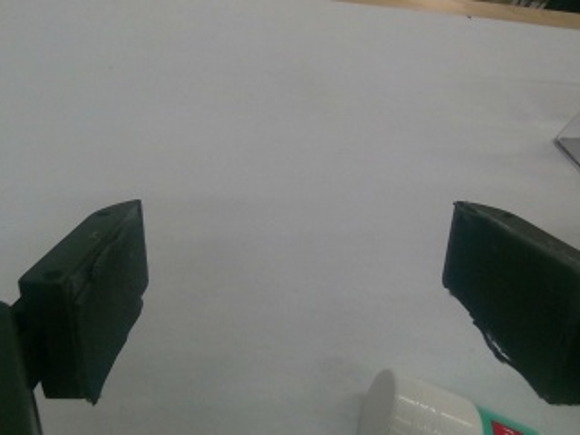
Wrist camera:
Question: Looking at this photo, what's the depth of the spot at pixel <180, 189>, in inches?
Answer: The camera is 7.0 inches from the spot at pixel <180, 189>.

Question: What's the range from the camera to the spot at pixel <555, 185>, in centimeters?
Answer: Maybe 25.0 centimeters.

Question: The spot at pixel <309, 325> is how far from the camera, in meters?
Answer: About 0.151 meters from the camera.

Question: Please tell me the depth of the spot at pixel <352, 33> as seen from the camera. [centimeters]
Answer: The depth is 31.8 centimeters.

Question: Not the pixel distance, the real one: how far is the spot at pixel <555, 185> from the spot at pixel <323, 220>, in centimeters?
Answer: I'd say 15.9 centimeters.

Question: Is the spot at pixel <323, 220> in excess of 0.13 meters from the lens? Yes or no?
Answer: yes

